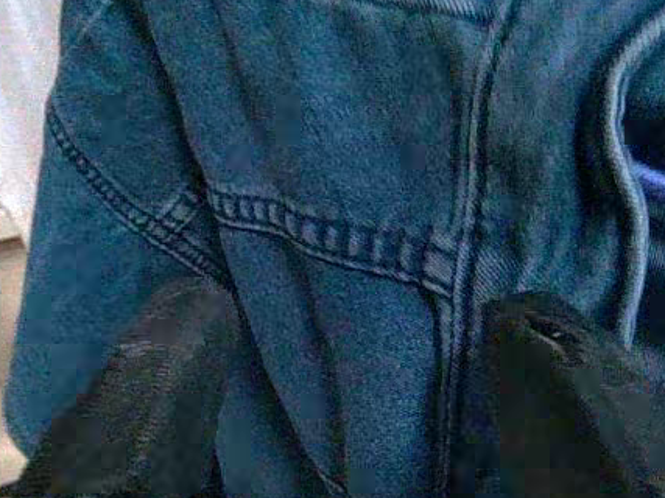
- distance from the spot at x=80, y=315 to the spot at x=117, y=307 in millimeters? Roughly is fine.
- roughly 14 millimeters
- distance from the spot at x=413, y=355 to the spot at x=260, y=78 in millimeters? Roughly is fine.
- roughly 70 millimeters
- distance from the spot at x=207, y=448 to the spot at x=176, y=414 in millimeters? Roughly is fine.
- roughly 14 millimeters
